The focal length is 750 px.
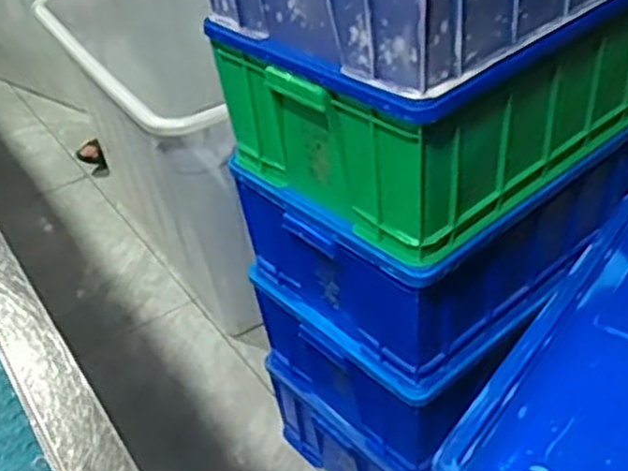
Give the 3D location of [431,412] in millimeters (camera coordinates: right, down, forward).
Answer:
(196, 294, 1270)

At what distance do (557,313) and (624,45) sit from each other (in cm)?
43.5

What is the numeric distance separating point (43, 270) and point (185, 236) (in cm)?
53.5

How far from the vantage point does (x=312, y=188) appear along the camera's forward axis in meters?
1.076

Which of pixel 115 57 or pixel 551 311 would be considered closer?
pixel 551 311

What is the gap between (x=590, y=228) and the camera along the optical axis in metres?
1.288

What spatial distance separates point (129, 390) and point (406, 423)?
0.762 meters

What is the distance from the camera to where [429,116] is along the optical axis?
80.4 centimetres

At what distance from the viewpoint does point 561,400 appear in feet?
2.630

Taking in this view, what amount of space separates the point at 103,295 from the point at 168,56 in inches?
33.46

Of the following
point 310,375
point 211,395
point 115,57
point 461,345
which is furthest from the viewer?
point 115,57

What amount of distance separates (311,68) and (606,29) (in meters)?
0.420

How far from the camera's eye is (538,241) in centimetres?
126.2

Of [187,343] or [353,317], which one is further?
[187,343]

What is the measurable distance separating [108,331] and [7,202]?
82.3 centimetres

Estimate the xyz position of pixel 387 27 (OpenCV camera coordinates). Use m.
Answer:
(0.078, -0.220, 0.798)

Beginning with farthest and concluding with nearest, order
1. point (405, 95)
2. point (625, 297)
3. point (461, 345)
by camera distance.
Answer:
1. point (461, 345)
2. point (625, 297)
3. point (405, 95)

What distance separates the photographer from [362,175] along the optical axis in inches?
38.06

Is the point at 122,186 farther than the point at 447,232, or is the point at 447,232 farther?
the point at 122,186

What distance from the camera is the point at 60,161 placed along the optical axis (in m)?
2.702

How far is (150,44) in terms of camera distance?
2.391 m

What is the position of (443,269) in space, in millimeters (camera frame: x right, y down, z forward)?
(163, 43, 966)

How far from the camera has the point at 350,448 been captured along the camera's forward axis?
4.446 feet
